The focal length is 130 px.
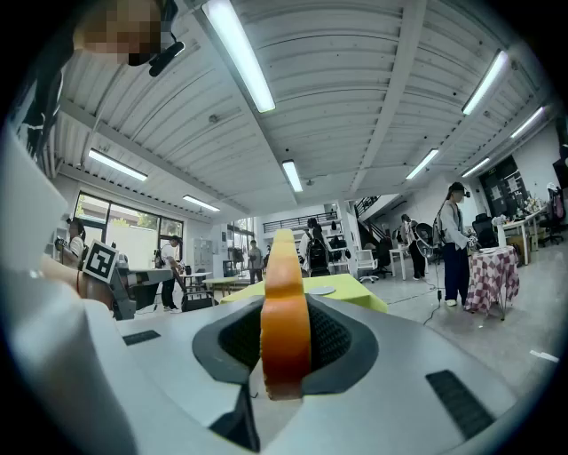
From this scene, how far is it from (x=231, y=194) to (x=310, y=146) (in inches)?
100.53

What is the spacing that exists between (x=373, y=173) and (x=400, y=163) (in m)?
0.802

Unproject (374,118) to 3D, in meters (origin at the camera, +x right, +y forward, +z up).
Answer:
(1.455, 1.593, 1.808)

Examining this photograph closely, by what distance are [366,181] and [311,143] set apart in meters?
2.431

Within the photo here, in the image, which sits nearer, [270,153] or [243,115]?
[243,115]

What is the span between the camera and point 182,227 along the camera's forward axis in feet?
14.266

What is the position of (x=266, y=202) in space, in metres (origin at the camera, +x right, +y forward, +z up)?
(-0.673, 4.516, 0.908)

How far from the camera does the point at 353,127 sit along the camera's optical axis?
72.01 inches

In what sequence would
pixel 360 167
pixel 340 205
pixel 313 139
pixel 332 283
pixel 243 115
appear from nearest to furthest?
pixel 332 283 → pixel 243 115 → pixel 313 139 → pixel 360 167 → pixel 340 205

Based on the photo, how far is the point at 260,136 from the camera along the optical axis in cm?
172.7

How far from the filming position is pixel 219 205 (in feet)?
13.736

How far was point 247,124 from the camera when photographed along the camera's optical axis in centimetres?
167.9

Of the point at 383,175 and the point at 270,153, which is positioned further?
the point at 383,175

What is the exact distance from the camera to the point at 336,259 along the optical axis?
371.5 cm

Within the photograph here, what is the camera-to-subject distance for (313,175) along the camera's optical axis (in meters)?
3.255

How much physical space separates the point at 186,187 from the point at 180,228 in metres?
2.193

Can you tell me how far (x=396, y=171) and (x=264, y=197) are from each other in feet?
13.317

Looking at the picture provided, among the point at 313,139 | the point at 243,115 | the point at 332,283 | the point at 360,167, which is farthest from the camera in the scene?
the point at 360,167

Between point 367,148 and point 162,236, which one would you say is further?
point 162,236

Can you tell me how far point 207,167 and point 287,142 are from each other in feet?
5.651

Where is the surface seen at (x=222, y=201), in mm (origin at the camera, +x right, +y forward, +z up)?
(-1905, 3732, 815)

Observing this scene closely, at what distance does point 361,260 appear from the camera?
3230mm

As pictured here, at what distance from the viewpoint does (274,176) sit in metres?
3.115
